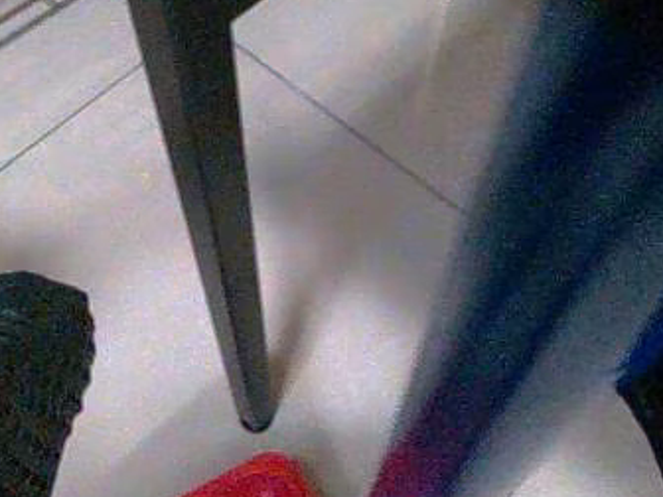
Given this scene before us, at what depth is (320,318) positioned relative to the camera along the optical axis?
672 mm

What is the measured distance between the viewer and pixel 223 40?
0.257 metres

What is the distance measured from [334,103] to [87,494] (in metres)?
0.418

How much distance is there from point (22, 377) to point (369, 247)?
62.8 centimetres

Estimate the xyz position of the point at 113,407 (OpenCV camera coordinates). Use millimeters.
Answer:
(-178, 129, 641)

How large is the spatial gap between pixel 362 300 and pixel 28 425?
1.976ft

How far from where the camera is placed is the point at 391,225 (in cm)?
71.3

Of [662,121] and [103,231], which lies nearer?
[662,121]

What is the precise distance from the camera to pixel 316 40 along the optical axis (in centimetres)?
81.2

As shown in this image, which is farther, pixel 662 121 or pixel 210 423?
pixel 210 423

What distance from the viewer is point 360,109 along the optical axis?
0.774 meters

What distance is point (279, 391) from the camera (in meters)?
0.643

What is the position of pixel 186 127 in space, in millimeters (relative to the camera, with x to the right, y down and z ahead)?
(-52, -44, 282)

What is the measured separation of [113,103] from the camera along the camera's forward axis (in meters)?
0.782

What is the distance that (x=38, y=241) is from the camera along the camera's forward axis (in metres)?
0.716

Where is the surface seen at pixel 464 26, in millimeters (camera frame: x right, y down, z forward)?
(136, -229, 818)

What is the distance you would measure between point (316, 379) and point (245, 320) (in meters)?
0.211

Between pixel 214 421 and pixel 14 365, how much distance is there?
0.574 metres

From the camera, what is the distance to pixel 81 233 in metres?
0.718

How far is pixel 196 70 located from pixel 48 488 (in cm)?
19.3
